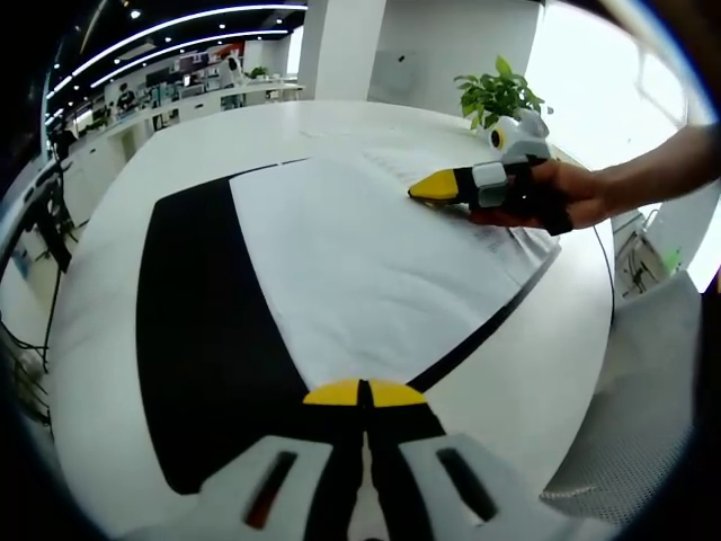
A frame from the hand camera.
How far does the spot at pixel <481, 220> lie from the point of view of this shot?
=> roughly 228 mm
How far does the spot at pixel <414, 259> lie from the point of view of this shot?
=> roughly 189 mm
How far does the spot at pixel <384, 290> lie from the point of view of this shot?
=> roughly 165 mm
